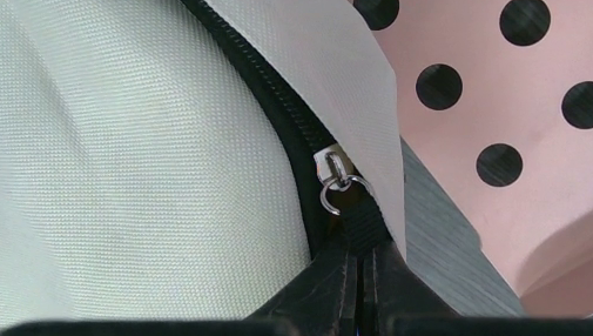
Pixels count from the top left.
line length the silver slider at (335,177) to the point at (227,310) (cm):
4.6
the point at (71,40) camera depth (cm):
14.4
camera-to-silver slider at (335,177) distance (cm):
12.3
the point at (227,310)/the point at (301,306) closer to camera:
point at (301,306)
